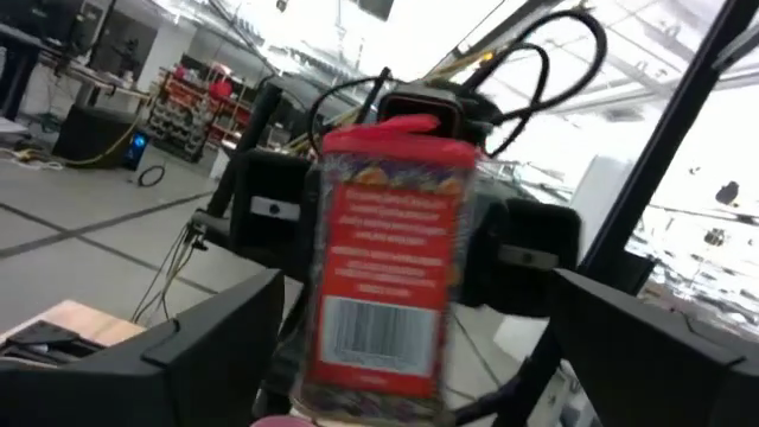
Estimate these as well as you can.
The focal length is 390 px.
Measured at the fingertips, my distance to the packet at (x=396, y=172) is 0.032 metres.
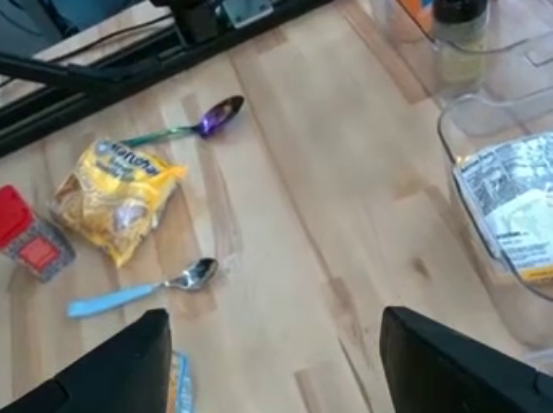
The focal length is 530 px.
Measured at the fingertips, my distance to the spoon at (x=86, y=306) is 0.424 metres.
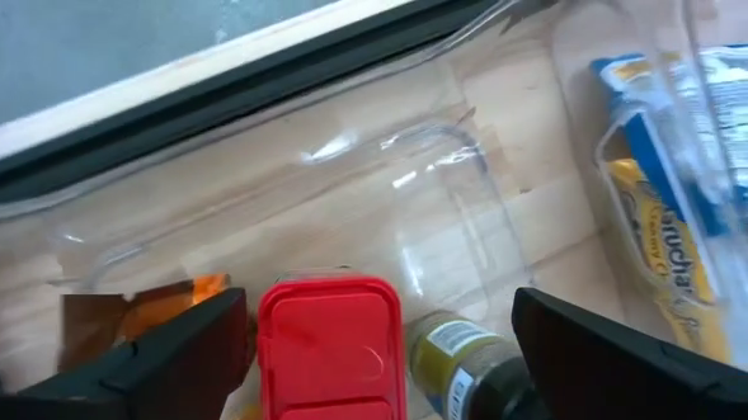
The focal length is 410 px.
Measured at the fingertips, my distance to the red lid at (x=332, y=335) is 0.031 metres.
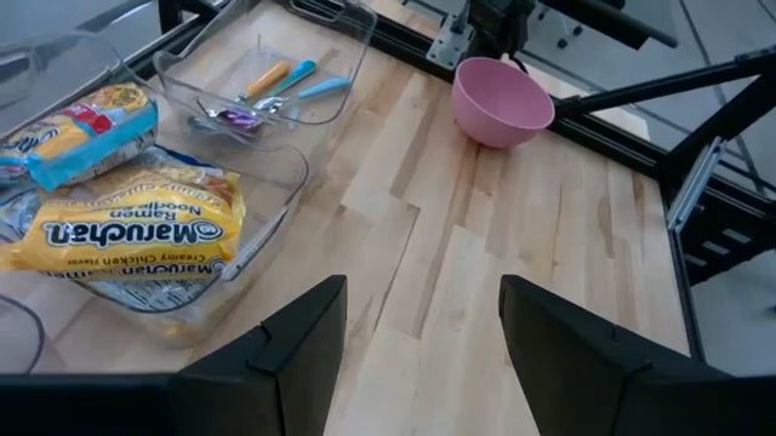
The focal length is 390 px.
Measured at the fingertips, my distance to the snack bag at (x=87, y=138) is 0.294 metres.
